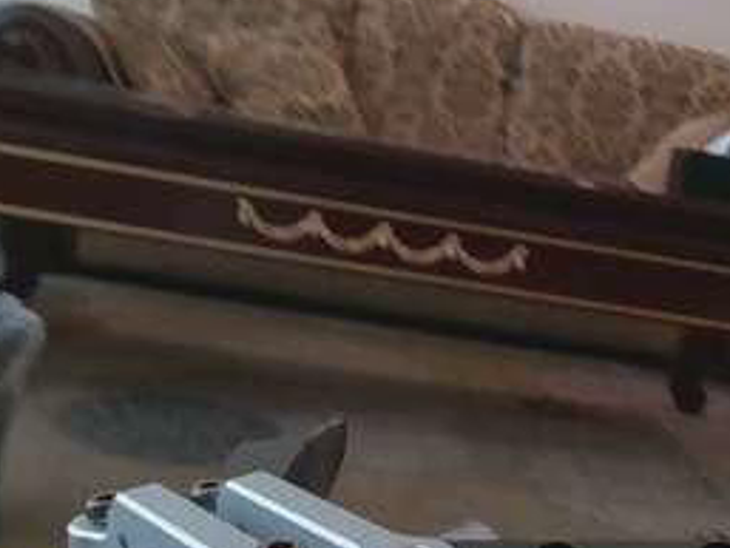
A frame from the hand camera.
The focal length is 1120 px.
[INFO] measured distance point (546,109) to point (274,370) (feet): 5
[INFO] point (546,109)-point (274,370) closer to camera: point (274,370)
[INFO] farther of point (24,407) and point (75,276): point (75,276)
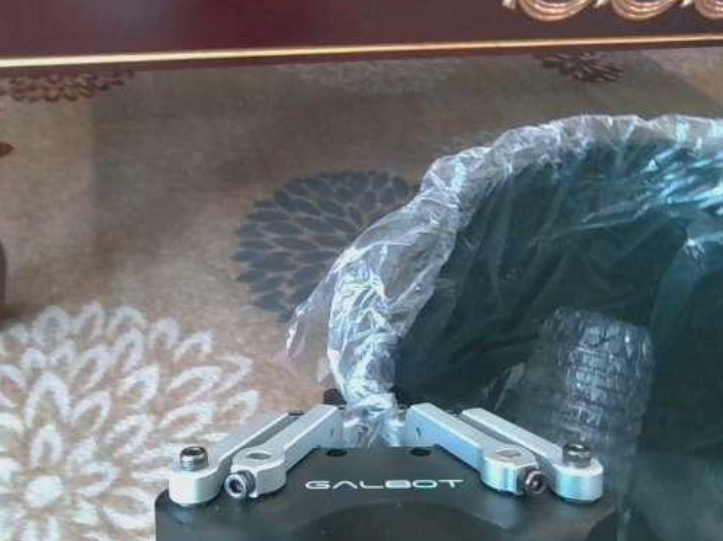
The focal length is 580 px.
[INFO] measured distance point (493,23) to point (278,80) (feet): 2
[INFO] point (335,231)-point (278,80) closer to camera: point (335,231)
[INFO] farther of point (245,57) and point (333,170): point (333,170)
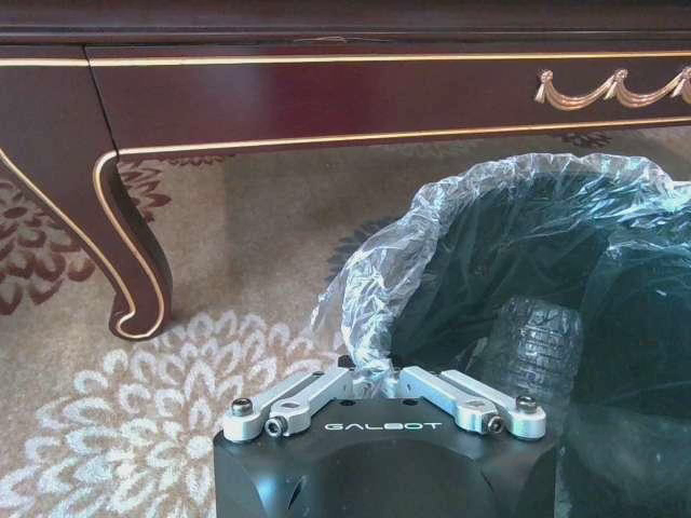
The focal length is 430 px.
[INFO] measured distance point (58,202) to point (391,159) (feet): 3
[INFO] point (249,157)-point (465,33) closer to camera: point (465,33)
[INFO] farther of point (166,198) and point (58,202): point (166,198)
